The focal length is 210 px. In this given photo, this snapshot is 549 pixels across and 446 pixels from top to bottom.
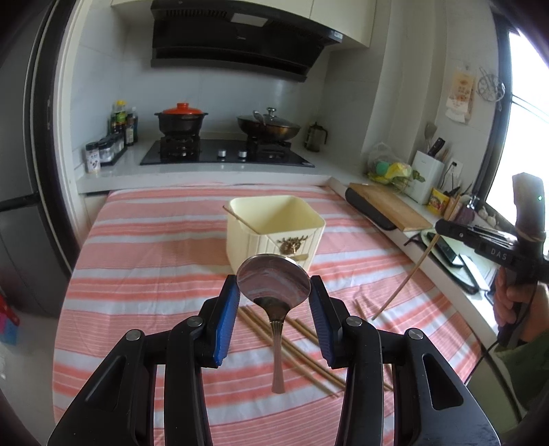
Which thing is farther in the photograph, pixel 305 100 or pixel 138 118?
pixel 305 100

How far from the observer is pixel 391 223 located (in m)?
0.607

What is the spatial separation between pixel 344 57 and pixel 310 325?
139.7cm

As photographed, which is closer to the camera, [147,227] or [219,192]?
[147,227]

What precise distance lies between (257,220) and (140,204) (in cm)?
37.7

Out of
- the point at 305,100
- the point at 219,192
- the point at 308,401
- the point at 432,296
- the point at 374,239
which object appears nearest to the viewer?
the point at 308,401

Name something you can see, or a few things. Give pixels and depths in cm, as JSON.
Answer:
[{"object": "striped tablecloth", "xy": [154, 246], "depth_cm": 41.9}, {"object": "metal spoon", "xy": [273, 281], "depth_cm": 10.7}]

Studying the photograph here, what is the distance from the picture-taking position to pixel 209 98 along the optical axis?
1011mm

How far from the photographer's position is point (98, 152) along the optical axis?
54.7 cm

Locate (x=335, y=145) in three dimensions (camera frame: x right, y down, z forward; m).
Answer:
(0.374, -0.490, 1.162)

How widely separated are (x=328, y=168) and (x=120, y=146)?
1.006 m

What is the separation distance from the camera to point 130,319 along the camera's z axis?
0.877 ft

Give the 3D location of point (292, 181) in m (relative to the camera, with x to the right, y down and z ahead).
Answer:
(0.079, -0.183, 0.834)

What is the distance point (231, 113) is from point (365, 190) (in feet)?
2.865

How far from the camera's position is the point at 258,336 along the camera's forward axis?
0.306 m

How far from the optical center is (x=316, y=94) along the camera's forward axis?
1200mm

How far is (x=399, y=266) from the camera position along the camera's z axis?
520mm

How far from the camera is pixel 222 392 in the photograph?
0.710 ft
